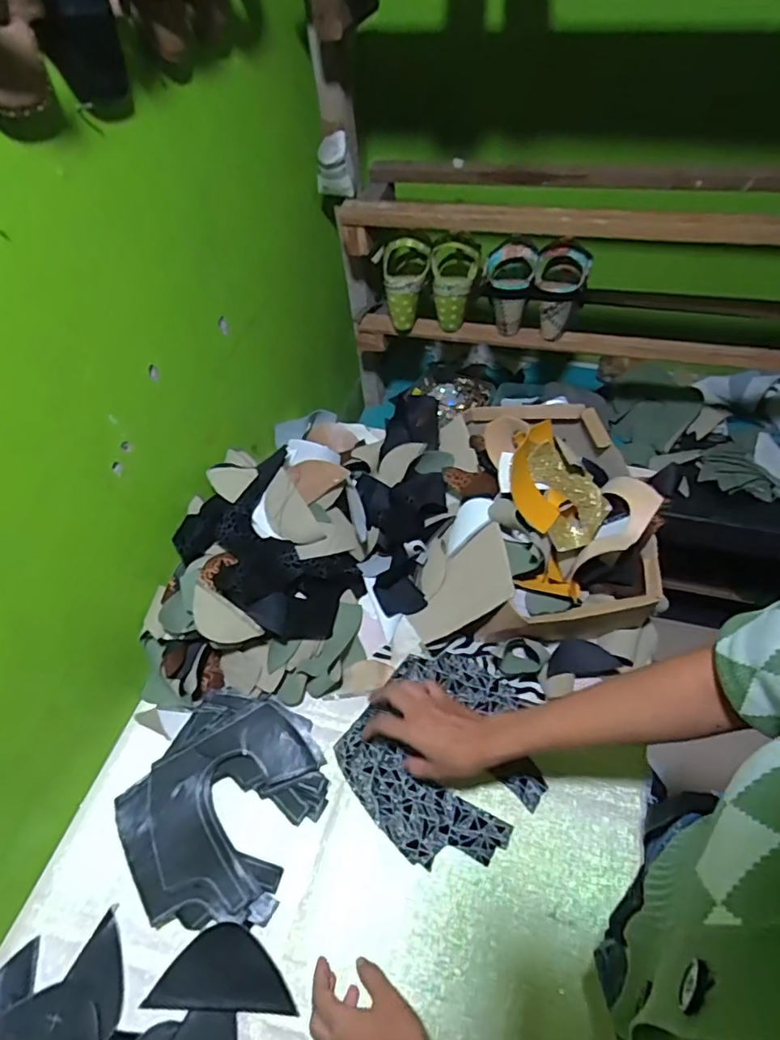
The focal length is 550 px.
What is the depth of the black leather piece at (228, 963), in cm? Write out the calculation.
Edges: (140, 1005), (297, 1013)
Actual size ≈ 14.9 cm
Apparent size = √((297 − 140)² + (1013 − 1005)²) = 157 px
Depth = focal length × actual size ÷ apparent size = 550 × 14.9 ÷ 157 = 52.2 cm
